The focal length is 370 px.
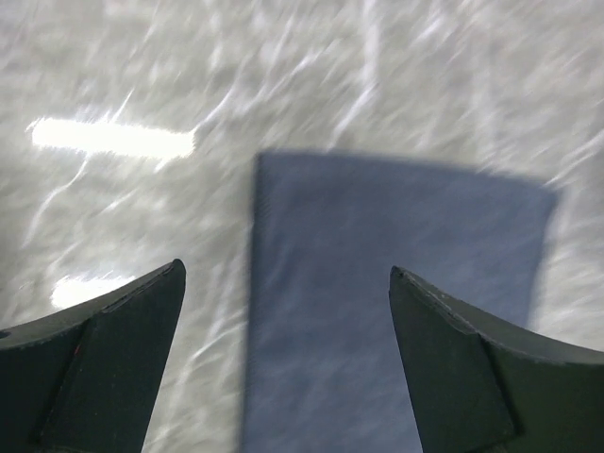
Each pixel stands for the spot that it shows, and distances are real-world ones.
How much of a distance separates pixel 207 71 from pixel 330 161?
11.6cm

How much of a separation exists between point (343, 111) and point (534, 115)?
19.7cm

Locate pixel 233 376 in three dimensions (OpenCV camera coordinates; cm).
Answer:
(-5.6, 12.3, 30.7)

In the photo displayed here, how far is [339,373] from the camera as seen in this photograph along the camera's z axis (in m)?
0.326

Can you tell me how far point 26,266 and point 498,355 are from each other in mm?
294

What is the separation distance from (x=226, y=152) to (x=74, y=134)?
104mm

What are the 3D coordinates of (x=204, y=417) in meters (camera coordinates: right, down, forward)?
(-0.081, 0.158, 0.306)

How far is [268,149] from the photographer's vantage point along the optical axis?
28.7 cm

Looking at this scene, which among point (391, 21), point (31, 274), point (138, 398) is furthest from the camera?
point (391, 21)

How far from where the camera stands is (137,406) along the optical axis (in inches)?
4.26

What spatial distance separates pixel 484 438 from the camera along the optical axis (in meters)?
0.074

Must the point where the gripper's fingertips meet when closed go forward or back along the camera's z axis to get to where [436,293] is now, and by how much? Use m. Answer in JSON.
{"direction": "back", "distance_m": 0.037}

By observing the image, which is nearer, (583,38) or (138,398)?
(138,398)

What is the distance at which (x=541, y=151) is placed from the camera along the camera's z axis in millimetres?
359

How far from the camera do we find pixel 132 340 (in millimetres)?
105

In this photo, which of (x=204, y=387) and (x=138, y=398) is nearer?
(x=138, y=398)

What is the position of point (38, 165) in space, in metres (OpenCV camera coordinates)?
(-0.178, -0.043, 0.247)

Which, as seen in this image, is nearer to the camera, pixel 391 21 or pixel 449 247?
pixel 391 21

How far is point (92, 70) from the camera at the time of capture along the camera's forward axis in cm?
24.8

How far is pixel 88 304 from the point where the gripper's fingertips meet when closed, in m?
0.072

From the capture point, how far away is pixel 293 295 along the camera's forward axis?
31.1 centimetres

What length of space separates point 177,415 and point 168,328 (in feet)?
0.693

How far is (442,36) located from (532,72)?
4.05 inches

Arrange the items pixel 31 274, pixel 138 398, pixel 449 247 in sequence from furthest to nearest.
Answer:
pixel 449 247
pixel 31 274
pixel 138 398

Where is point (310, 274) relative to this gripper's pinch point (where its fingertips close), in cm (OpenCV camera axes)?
(1.5, 2.0, 16.3)

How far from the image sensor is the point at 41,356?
0.224 ft

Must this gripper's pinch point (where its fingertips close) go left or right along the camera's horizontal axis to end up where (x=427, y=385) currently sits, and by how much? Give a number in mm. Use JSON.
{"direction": "right", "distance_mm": 42}
